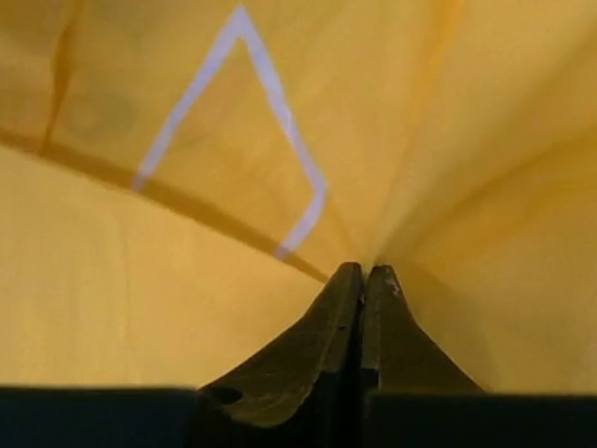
**Question:** Work out which of the point at column 361, row 180 and the point at column 42, row 167 is closer to the camera.
**Answer:** the point at column 361, row 180

**Question:** I want the one farther from the camera, the point at column 287, row 44 or the point at column 377, row 274.
**Answer:** the point at column 287, row 44

**Question:** At what distance from the camera does the point at column 369, row 173 appear (cm)? Roughly is fine.
**Answer:** 22 cm

**Question:** So how far away from us is the point at column 152, row 105 in this picture (cm)? Roughly is fine.
**Answer:** 25 cm

**Question:** Find the distance between the point at column 369, row 173 and the point at column 42, row 167. Use cm. Roughly is fine.
**Answer:** 13 cm

**Question:** How far is the point at column 105, row 300 from where the picture was taken (cm)? Roughly is fine.
**Answer:** 25 cm

